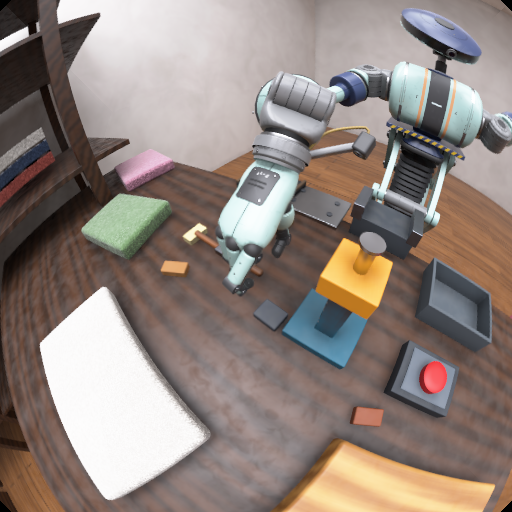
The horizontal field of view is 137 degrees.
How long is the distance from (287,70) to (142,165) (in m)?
3.113

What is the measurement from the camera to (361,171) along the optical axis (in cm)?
230.2

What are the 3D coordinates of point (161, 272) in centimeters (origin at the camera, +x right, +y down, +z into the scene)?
(-21.3, 3.7, 44.8)

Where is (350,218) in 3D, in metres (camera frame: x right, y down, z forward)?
(0.822, -0.326, 1.714)

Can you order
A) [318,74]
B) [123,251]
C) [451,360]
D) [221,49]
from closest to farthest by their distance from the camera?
[451,360] → [123,251] → [221,49] → [318,74]

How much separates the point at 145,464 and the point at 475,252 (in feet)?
8.948

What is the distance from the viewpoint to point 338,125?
346.7 centimetres

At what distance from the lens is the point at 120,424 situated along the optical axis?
200 millimetres

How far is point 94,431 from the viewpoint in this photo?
0.598 ft

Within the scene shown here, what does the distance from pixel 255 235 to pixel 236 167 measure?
2465 millimetres

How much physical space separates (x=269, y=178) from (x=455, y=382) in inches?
18.04

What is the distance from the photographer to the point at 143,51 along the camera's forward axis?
98.5 cm

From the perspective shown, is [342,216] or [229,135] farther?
[229,135]

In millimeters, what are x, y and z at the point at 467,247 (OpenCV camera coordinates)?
(2169, -87, 1420)

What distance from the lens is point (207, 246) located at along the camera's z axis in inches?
19.37

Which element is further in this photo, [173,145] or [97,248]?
[173,145]

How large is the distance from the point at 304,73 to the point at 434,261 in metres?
4.010

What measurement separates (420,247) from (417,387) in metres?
1.714

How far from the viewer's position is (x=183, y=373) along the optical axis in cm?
30.6

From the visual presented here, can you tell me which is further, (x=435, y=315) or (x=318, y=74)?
(x=318, y=74)

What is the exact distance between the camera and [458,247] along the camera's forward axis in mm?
1428

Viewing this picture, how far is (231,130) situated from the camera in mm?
2283

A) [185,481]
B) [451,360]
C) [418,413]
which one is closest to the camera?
[185,481]
